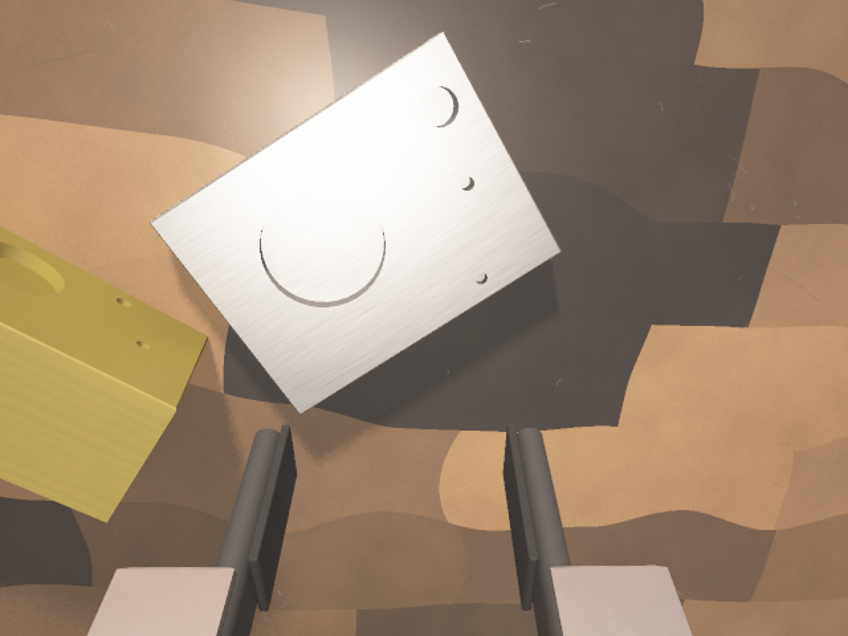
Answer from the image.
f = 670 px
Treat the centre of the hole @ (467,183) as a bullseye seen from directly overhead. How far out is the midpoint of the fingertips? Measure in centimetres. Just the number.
4
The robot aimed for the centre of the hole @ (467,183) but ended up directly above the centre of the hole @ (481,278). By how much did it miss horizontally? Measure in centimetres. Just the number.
3
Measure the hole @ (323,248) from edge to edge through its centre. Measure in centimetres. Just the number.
4
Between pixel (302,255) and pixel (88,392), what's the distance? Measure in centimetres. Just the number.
8
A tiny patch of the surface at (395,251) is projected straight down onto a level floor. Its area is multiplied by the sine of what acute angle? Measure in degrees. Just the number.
90
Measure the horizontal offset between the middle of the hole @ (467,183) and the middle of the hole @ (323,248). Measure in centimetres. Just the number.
5
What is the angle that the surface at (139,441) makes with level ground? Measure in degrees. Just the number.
0
